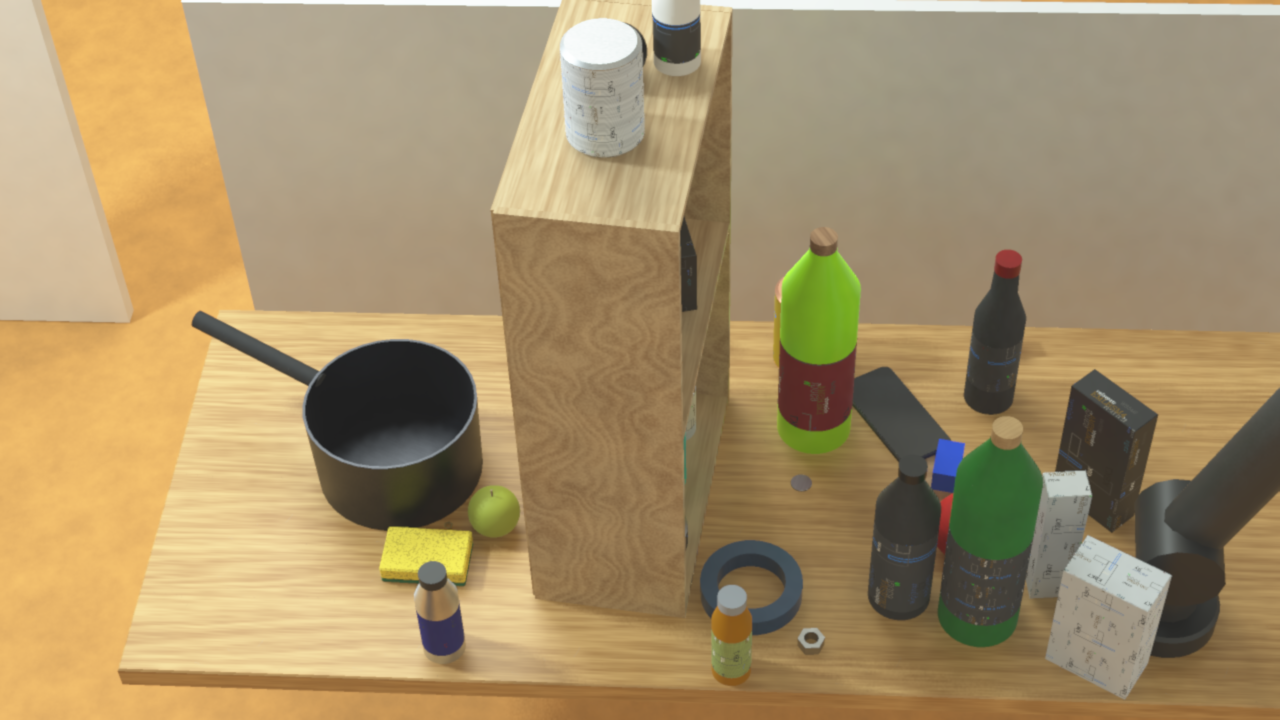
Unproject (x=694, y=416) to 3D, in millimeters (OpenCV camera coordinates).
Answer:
(64, 67, 2362)

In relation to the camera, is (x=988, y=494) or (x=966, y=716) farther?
(x=966, y=716)

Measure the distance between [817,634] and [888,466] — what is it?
26.8 centimetres

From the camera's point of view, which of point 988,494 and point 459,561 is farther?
point 459,561

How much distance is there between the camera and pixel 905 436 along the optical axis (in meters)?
2.371

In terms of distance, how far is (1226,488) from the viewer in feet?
6.528

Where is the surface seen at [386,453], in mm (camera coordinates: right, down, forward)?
(-302, 111, 2381)

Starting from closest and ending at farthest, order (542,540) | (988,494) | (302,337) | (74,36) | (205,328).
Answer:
1. (988,494)
2. (542,540)
3. (205,328)
4. (302,337)
5. (74,36)

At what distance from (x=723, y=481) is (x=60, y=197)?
1.391 metres

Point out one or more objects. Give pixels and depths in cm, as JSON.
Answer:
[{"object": "bottle", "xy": [439, 614], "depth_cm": 211.1}, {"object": "phone", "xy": [896, 414], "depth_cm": 239.6}]

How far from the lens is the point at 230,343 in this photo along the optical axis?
234.2 centimetres

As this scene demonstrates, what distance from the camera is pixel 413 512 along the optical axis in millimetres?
2284

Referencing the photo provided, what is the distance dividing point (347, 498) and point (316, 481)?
9.3 cm

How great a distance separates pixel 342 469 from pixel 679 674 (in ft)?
1.448

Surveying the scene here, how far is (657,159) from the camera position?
73.03 inches

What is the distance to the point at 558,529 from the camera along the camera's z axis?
2.133m

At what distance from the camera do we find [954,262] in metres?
2.642

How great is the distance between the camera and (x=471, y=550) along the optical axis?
7.467ft
